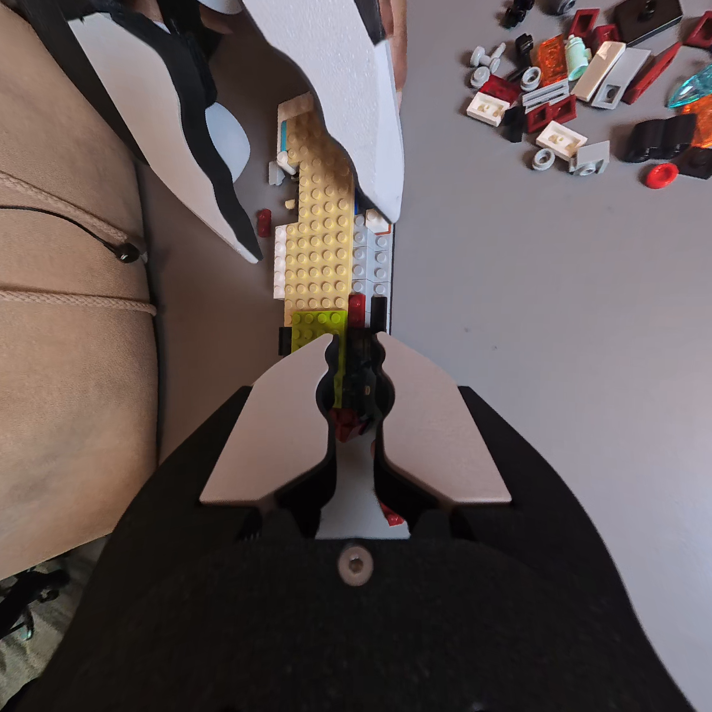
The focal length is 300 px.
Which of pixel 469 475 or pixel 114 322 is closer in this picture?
pixel 469 475

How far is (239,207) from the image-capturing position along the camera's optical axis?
0.468ft

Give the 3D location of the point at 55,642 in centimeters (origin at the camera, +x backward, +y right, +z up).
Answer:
(-203.9, -205.5, -195.6)

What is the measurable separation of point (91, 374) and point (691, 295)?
30.7 cm

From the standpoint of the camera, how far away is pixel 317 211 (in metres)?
0.154

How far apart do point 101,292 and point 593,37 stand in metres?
0.285

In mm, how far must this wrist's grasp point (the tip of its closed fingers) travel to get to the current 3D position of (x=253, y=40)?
218

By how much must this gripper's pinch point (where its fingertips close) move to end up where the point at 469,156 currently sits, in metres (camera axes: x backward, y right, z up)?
(0.004, 0.053, 0.085)

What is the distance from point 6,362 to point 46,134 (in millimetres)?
145

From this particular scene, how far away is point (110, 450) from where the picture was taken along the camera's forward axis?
212 millimetres

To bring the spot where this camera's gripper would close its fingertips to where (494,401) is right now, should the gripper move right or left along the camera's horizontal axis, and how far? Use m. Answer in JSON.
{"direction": "right", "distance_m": 0.064}

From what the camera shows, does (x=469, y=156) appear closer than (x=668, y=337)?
No

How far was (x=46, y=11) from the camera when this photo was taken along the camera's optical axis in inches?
3.63

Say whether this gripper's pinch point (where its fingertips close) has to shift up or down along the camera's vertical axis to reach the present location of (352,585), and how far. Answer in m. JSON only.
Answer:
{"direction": "down", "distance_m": 0.045}

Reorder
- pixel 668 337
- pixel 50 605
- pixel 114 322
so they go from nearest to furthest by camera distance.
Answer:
pixel 668 337 < pixel 114 322 < pixel 50 605

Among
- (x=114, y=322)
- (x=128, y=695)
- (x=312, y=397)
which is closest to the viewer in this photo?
(x=128, y=695)

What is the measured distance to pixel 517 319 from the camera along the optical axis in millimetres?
132

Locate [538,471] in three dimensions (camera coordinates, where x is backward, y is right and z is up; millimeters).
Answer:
(-69, 42, -27)

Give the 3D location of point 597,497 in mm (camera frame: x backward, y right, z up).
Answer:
(-121, 98, -57)

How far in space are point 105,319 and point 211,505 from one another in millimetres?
200

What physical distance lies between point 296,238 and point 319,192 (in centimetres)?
2.6

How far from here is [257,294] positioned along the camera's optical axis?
0.659 feet

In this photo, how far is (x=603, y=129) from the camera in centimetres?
11.8

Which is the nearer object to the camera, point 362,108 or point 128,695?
point 128,695

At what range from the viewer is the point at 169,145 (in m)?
0.115

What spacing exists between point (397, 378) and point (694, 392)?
0.357ft

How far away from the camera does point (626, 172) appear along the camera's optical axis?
0.115 metres
